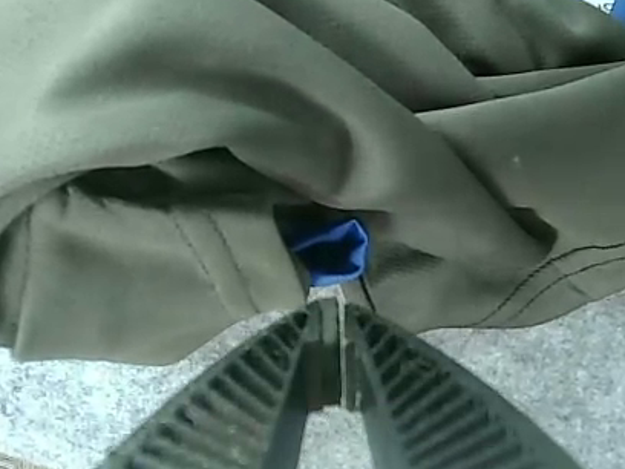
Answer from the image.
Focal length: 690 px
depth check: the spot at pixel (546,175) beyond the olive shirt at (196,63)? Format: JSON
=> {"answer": true}
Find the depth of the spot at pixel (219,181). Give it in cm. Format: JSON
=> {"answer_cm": 14}
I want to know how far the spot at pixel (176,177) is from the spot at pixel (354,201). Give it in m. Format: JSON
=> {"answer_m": 0.04}
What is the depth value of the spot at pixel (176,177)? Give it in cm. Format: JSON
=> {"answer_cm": 14}
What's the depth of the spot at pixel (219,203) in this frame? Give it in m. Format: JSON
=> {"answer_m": 0.14}
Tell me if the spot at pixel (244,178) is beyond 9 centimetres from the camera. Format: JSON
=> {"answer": true}
